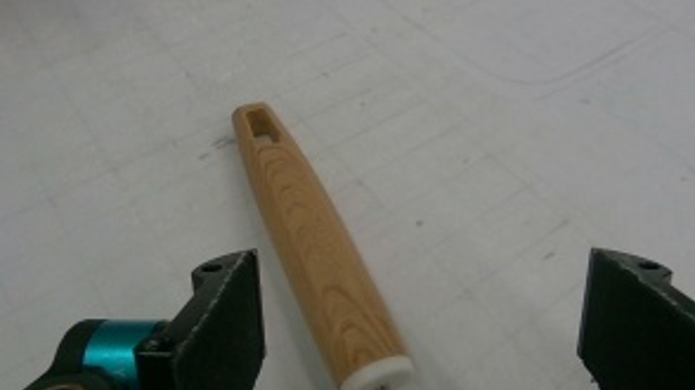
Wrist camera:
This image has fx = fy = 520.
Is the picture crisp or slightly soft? Slightly soft and grainy.
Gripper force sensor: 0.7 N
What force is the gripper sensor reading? The gripper force sensor reads 0.7 N.
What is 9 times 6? 54
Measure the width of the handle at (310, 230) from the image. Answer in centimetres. 2.1
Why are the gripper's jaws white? They aren't; they're black.
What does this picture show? A wood-grain handle with a slot at one end lies on a pale, marked surface between two dark gripper jaws.
